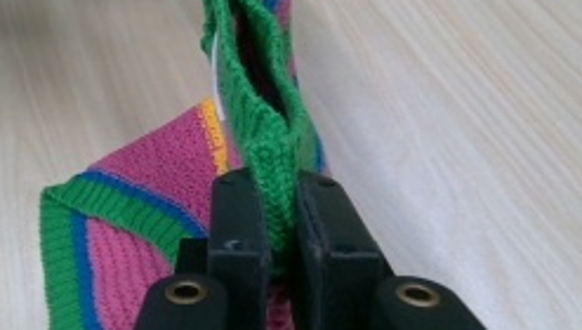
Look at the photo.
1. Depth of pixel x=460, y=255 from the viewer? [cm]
Somewhere near 23.7cm.
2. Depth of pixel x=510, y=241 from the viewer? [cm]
Somewhere near 24.0cm.
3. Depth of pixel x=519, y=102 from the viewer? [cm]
Somewhere near 27.6cm.
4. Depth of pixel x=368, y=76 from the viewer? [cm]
Somewhere near 28.8cm.
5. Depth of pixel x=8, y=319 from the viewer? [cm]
Somewhere near 22.5cm.
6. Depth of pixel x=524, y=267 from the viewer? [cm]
Somewhere near 23.4cm.
